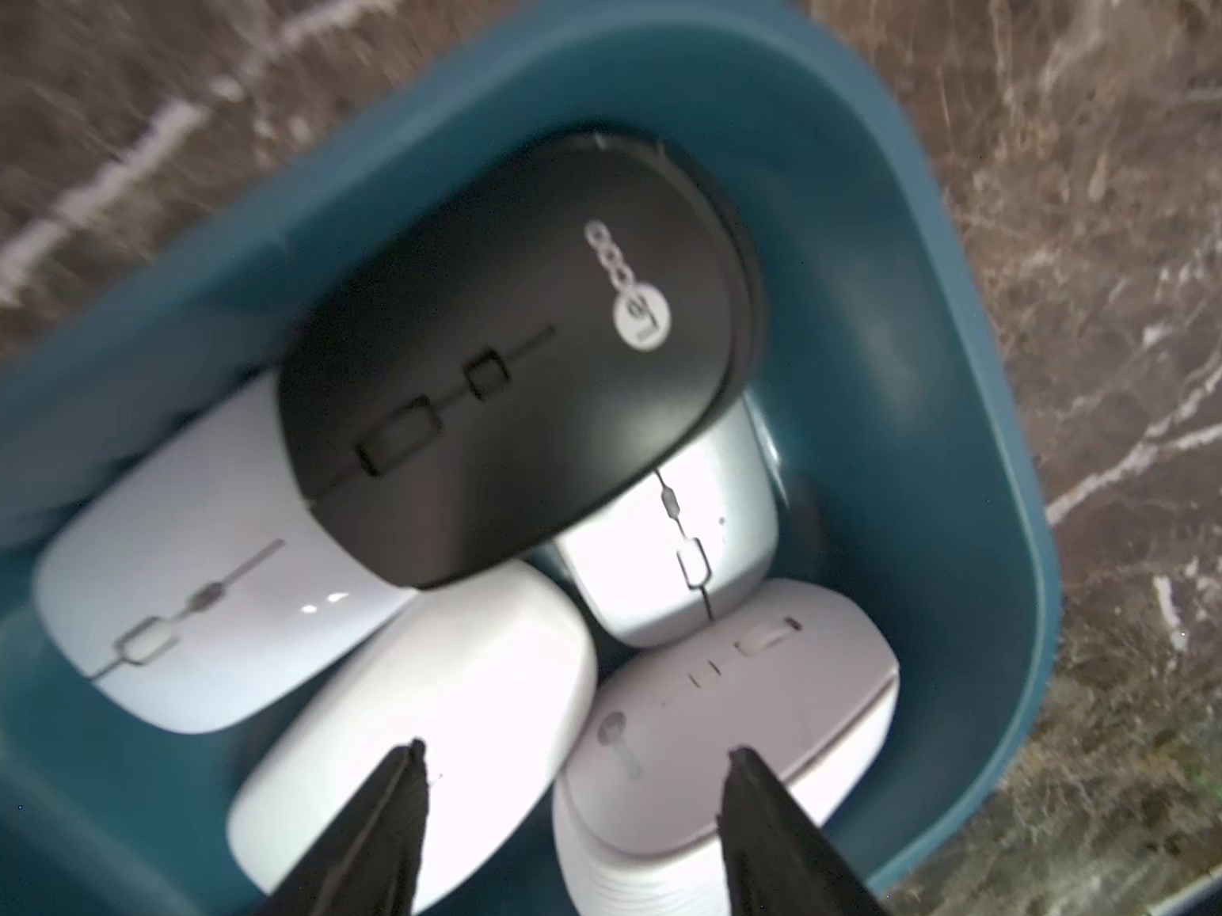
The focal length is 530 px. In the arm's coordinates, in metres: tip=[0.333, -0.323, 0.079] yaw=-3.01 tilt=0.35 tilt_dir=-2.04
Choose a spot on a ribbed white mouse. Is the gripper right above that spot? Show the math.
Ribbed white mouse: pixel (776, 682)
Where the gripper would land: (542, 667)
Gap right in the picture ~ 0.053 m
Gap up in the picture ~ -0.002 m
Picture right, in the arm's axes = (cos(yaw), sin(yaw)) = (cos(-3.01), sin(-3.01)) = (-0.991, -0.131)
Picture up, in the arm's axes = (-sin(yaw), cos(yaw)) = (0.131, -0.991)
Move = gap right * picture right + gap up * picture up = 0.053 * (-0.991, -0.131) + (-0.002) * (0.131, -0.991) = (-0.053, -0.005) m
Goal = tip + move = (0.333, -0.323) + (-0.053, -0.005) = (0.280, -0.328) m
Distance to move = sqrt((-0.053)**2 + (-0.005)**2) = 0.053 m
Lined up (within 0.02 m)? 0.053 >= 0.02, so no
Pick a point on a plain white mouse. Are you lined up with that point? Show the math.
Plain white mouse: pixel (452, 700)
Where the gripper would land: (542, 667)
Gap right in the picture ~ -0.022 m
Gap up in the picture ~ -0.004 m
Picture right, in the arm's axes = (cos(yaw), sin(yaw)) = (cos(-3.01), sin(-3.01)) = (-0.991, -0.131)
Picture up, in the arm's axes = (-sin(yaw), cos(yaw)) = (0.131, -0.991)
Move = gap right * picture right + gap up * picture up = -0.022 * (-0.991, -0.131) + (-0.004) * (0.131, -0.991) = (0.021, 0.007) m
Goal = tip + move = (0.333, -0.323) + (0.021, 0.007) = (0.354, -0.316) m
Distance to move = sqrt(0.021**2 + 0.007**2) = 0.022 m
Lined up (within 0.02 m)? 0.022 >= 0.02, so no
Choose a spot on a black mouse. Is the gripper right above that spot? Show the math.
Black mouse: pixel (519, 371)
Where the gripper would land: (542, 667)
Gap right in the picture ~ -0.007 m
Gap up in the picture ~ 0.067 m
Picture right, in the arm's axes = (cos(yaw), sin(yaw)) = (cos(-3.01), sin(-3.01)) = (-0.991, -0.131)
Picture up, in the arm's axes = (-sin(yaw), cos(yaw)) = (0.131, -0.991)
Move = gap right * picture right + gap up * picture up = -0.007 * (-0.991, -0.131) + 0.067 * (0.131, -0.991) = (0.016, -0.065) m
Goal = tip + move = (0.333, -0.323) + (0.016, -0.065) = (0.349, -0.388) m
Distance to move = sqrt(0.016**2 + (-0.065)**2) = 0.067 m
Lined up (within 0.02 m)? 0.067 >= 0.02, so no
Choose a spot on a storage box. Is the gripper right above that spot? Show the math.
Storage box: pixel (897, 347)
Where the gripper would land: (542, 667)
Gap right in the picture ~ 0.064 m
Gap up in the picture ~ 0.071 m
Picture right, in the arm's axes = (cos(yaw), sin(yaw)) = (cos(-3.01), sin(-3.01)) = (-0.991, -0.131)
Picture up, in the arm's axes = (-sin(yaw), cos(yaw)) = (0.131, -0.991)
Move = gap right * picture right + gap up * picture up = 0.064 * (-0.991, -0.131) + 0.071 * (0.131, -0.991) = (-0.054, -0.079) m
Goal = tip + move = (0.333, -0.323) + (-0.054, -0.079) = (0.279, -0.402) m
Distance to move = sqrt((-0.054)**2 + (-0.079)**2) = 0.096 m
Lined up (within 0.02 m)? 0.096 >= 0.02, so no
